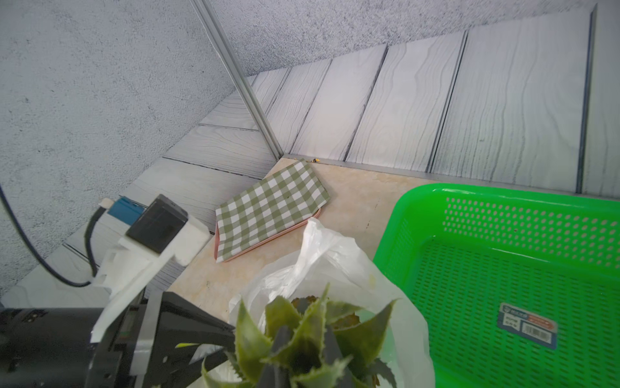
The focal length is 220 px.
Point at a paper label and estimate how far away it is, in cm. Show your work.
Position in the image: (517, 321)
Opposite edges: (524, 337), (533, 313)
Apparent span = sqrt((533 - 524)^2 + (337 - 313)^2) = 26 px
True span ≈ 3.3 cm
Distance from the camera = focal length * true span / apparent span = 220 * 3.3 / 26 = 27.9 cm
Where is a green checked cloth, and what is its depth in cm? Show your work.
Position in the image: (287, 197)
Opposite edges: (219, 233), (319, 181)
Apparent span = sqrt((319 - 219)^2 + (233 - 181)^2) = 113 px
True span ≈ 30.7 cm
Distance from the camera = focal length * true span / apparent span = 220 * 30.7 / 113 = 59.8 cm
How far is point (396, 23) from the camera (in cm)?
36.4
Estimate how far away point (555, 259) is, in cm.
30.1
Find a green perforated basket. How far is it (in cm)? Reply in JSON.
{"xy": [476, 248], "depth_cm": 35.2}
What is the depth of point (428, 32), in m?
0.35
